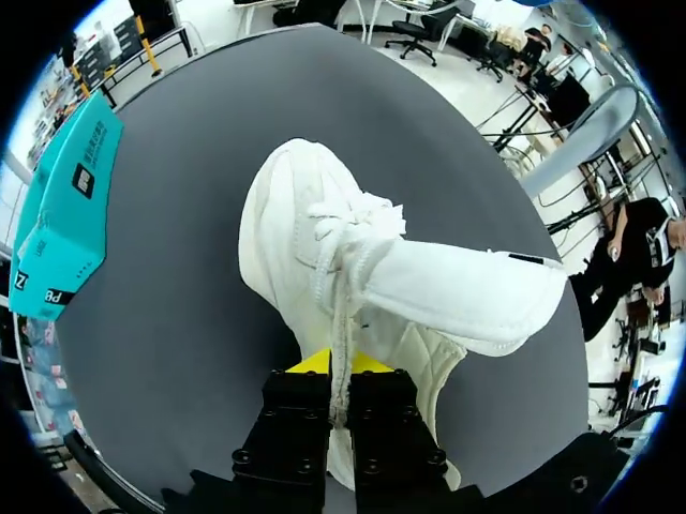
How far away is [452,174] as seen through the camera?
286 mm

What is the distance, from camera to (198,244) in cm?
22.8

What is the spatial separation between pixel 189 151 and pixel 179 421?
14.89 inches

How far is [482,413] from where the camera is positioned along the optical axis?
20.2 cm

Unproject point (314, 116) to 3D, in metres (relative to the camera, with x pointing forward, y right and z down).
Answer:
(0.292, -0.040, -0.224)

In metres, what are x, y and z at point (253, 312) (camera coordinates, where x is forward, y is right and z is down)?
(0.216, -0.089, 0.051)

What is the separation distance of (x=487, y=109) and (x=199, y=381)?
283.4cm

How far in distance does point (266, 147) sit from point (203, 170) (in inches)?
3.77

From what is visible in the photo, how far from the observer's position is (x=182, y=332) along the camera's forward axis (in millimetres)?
201

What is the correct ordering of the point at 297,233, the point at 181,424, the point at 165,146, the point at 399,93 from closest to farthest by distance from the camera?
1. the point at 297,233
2. the point at 181,424
3. the point at 165,146
4. the point at 399,93

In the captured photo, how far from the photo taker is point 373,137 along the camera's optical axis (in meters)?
0.288

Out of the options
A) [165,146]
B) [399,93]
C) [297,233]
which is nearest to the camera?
[297,233]

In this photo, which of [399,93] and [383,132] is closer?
[383,132]

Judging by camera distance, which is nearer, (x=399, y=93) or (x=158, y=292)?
(x=158, y=292)

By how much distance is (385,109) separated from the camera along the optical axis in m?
0.310

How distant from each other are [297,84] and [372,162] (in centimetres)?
23.6

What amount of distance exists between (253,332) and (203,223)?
0.472 feet

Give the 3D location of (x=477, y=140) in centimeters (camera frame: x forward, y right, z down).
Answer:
(31.9, 25.4, -22.7)

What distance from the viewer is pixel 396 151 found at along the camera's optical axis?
0.934 ft

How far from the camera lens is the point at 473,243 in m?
0.258

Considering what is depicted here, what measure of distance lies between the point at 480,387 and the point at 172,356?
374 mm

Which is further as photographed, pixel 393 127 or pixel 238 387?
pixel 393 127

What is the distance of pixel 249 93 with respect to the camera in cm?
30.3
